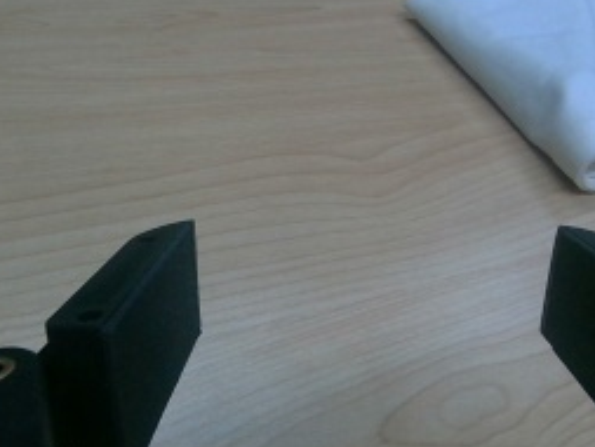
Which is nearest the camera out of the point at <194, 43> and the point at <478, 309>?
the point at <478, 309>
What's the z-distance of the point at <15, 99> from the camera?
252 mm
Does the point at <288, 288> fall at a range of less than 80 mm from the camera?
no
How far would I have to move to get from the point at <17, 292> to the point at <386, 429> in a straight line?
129 mm
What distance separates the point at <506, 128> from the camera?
263 mm
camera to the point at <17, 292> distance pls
177 mm
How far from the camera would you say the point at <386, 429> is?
151 mm
